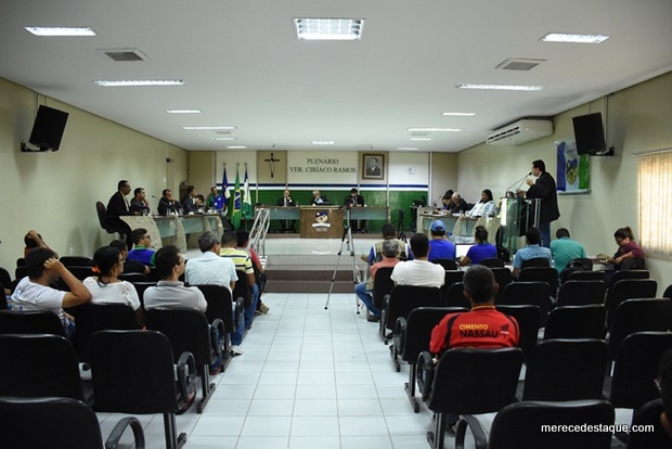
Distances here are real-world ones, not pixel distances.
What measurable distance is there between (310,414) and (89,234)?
7781 millimetres

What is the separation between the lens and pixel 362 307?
21.5 feet

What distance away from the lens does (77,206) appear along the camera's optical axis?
28.7 feet

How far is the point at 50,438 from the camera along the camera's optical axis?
58.7 inches

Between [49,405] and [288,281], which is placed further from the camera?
[288,281]

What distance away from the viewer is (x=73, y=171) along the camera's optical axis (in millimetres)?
8555

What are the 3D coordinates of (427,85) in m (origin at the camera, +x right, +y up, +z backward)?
(1.29, 1.97, -6.65)

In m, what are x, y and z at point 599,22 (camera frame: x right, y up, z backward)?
(2.38, 1.82, -4.24)

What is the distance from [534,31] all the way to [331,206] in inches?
357

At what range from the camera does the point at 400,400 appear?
11.3 feet

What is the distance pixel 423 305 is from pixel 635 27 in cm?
330

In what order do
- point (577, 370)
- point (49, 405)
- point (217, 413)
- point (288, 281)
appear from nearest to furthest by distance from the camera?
point (49, 405)
point (577, 370)
point (217, 413)
point (288, 281)

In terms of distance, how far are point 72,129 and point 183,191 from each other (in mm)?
6487

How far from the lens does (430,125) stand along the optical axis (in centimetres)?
1023

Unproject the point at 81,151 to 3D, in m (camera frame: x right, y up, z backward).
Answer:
(-4.77, 1.37, -8.85)

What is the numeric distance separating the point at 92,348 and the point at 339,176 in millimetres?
14043

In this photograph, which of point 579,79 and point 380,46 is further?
point 579,79

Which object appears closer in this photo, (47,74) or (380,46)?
(380,46)

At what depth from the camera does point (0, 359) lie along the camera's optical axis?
2.20 metres

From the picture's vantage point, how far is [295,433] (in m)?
2.93

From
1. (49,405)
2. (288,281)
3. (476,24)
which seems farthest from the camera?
(288,281)

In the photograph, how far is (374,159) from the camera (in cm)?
1603

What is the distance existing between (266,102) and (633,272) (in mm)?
5804
